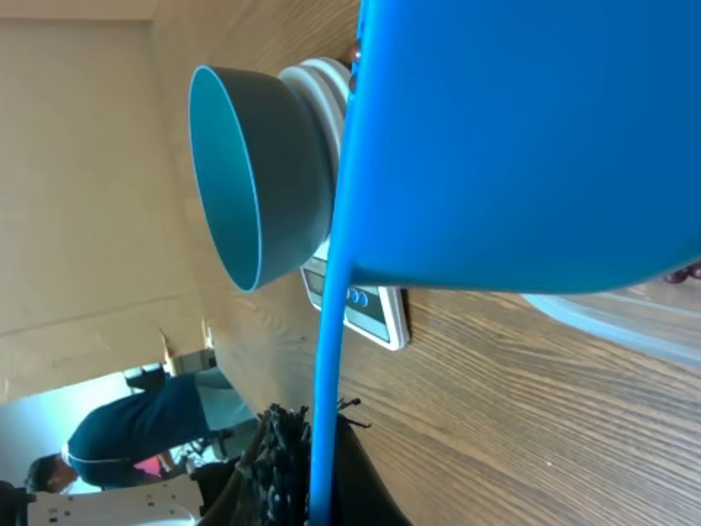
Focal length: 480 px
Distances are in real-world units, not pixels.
Straight-line distance, the point at (684, 466) to the point at (21, 361): 117 centimetres.
From the camera's viewpoint, the farther of the point at (684, 466) and the point at (21, 361) is the point at (21, 361).
The real-world distance between the point at (222, 126) and the point at (300, 399) is approximately 39 centimetres.
